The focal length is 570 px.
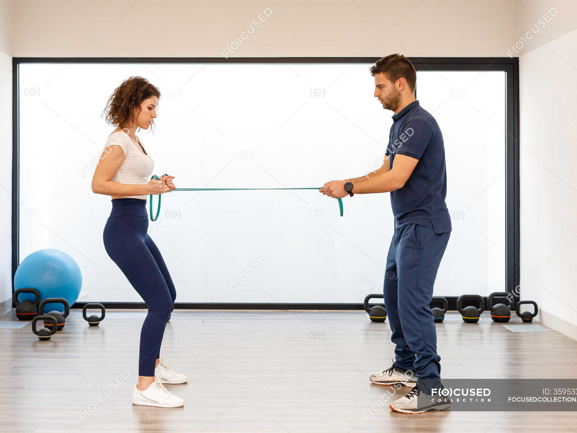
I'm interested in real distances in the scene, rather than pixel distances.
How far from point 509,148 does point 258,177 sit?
2.20 m

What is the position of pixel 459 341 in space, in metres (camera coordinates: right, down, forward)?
(1.17, 0.86, 3.89)

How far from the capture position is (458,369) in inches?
126

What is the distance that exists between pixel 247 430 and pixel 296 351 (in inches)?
49.9

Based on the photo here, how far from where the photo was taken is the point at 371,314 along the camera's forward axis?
448 centimetres

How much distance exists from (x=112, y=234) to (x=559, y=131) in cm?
332

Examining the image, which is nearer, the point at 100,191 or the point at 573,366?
the point at 100,191

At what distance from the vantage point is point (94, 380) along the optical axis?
301 centimetres

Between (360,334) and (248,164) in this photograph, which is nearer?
(360,334)

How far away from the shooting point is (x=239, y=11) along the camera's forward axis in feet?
16.0

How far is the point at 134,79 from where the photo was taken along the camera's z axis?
2.70 metres

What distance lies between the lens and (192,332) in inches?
163

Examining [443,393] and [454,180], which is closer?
[443,393]

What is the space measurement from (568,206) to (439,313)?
4.01 ft

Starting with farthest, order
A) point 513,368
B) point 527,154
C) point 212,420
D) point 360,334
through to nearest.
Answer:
point 527,154, point 360,334, point 513,368, point 212,420

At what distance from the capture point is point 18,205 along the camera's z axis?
4.99 meters

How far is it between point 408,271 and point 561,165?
221 centimetres

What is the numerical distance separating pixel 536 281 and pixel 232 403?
2999mm

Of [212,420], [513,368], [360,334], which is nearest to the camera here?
[212,420]

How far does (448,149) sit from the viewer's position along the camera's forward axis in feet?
16.3

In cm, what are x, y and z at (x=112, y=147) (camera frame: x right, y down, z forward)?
(-79, -31, 255)

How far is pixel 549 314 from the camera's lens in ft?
14.3

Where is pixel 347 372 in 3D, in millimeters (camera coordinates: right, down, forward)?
(327, 869, 3154)
